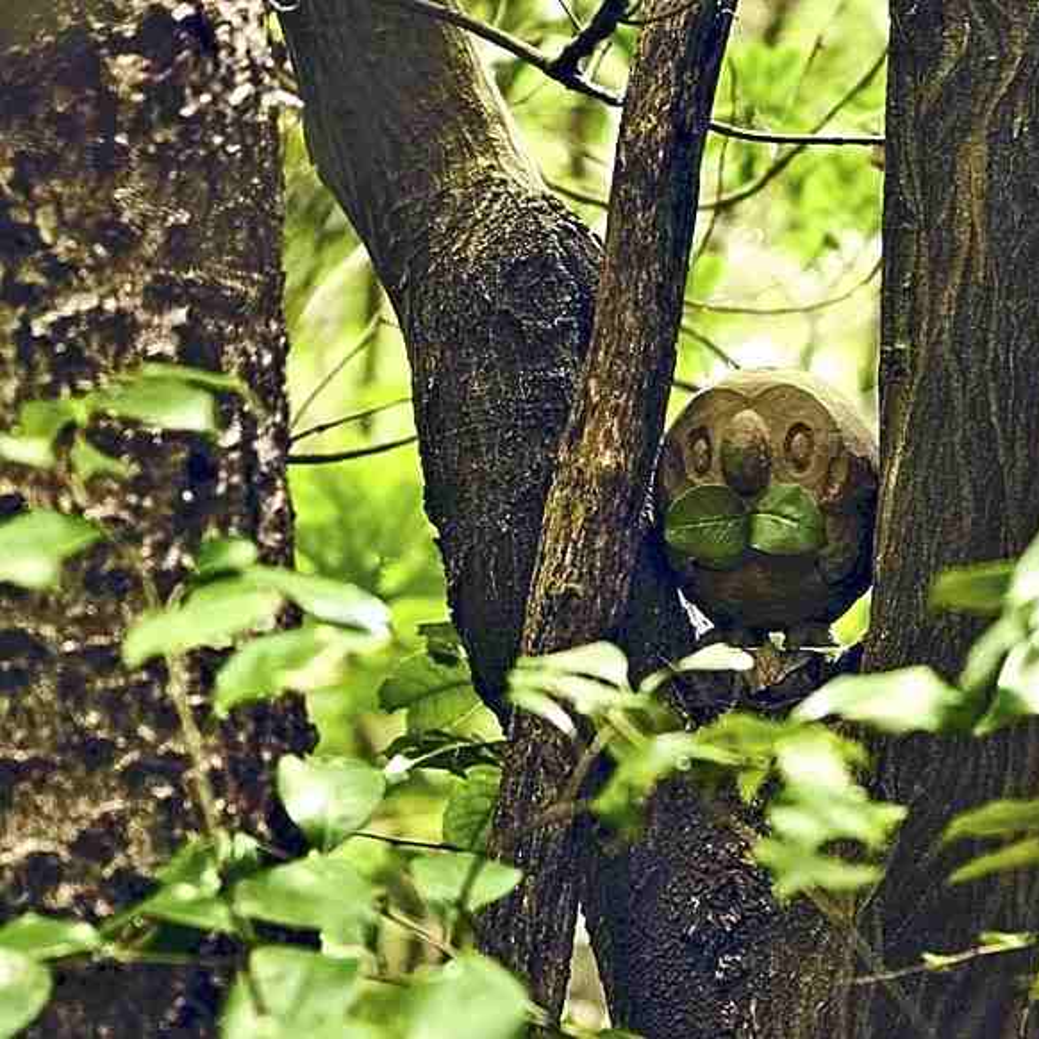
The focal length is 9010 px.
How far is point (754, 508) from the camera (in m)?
6.401
